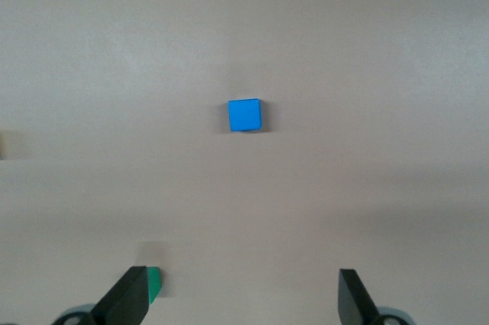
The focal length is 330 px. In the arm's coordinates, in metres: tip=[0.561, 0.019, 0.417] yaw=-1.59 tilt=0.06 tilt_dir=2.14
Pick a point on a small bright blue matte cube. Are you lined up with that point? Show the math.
Small bright blue matte cube: pixel (244, 111)
Where the gripper would land: (271, 157)
Error right in the image ~ -0.041 m
Error up in the image ~ 0.081 m
Image right, in the arm's axes = (cos(yaw), sin(yaw)) = (cos(-1.59), sin(-1.59)) = (-0.019, -1.000)
Image up, in the arm's axes = (-sin(yaw), cos(yaw)) = (1.000, -0.019)
Move = error right * image right + error up * image up = -0.041 * (-0.019, -1.000) + 0.081 * (1.000, -0.019) = (0.082, 0.039) m
New position = tip + move = (0.561, 0.019) + (0.082, 0.039) = (0.643, 0.058) m
Distance to move = sqrt(0.082**2 + 0.039**2) = 0.091 m
Lined up (within 0.02 m)? 0.091 >= 0.02, so no
